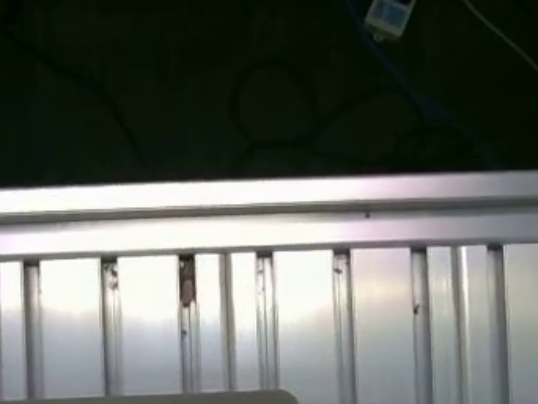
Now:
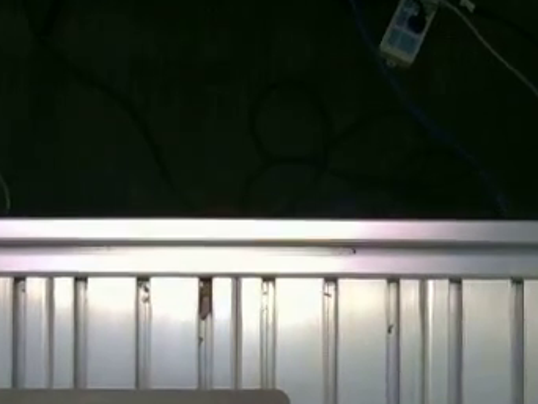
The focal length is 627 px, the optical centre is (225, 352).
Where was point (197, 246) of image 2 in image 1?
[174, 216]
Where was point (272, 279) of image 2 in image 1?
[269, 253]
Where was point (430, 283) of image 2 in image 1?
[463, 251]
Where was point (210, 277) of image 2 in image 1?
[191, 254]
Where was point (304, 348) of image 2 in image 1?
[312, 338]
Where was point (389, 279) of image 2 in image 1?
[413, 247]
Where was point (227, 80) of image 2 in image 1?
[205, 63]
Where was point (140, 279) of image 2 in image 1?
[106, 260]
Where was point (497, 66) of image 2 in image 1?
[491, 37]
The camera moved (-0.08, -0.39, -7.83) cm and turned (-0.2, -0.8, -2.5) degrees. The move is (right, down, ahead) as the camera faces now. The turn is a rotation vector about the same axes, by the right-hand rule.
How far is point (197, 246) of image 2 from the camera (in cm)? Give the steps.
Match in image 1: (174, 216)
Lens distortion: small
Corrected for the turn = (174, 216) rotated by (0.2, 0.8, 2.5) degrees = (189, 212)
Shift in y = 212 − 246 = -34 px
Pixels from centre = 212 − 352 = -140 px
Depth = (focal length × move down − pixels from centre × move ahead) ÷ shift = (627 × (-0.39) − (-140) × (-7.83)) ÷ (-34) = (-244.53 − 1096.2) ÷ (-34) = -1340.73 ÷ (-34) = 39.4 cm
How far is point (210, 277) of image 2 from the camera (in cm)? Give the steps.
Match in image 1: (191, 254)
Lens distortion: small
Corrected for the turn = (191, 254) rotated by (0.2, 0.8, 2.5) degrees = (204, 251)
Shift in y = 251 − 277 = -26 px
Pixels from centre = 251 − 352 = -101 px
Depth = (focal length × move down − pixels from centre × move ahead) ÷ shift = (627 × (-0.39) − (-101) × (-7.83)) ÷ (-26) = (-244.53 − 790.83) ÷ (-26) = -1035.36 ÷ (-26) = 39.8 cm
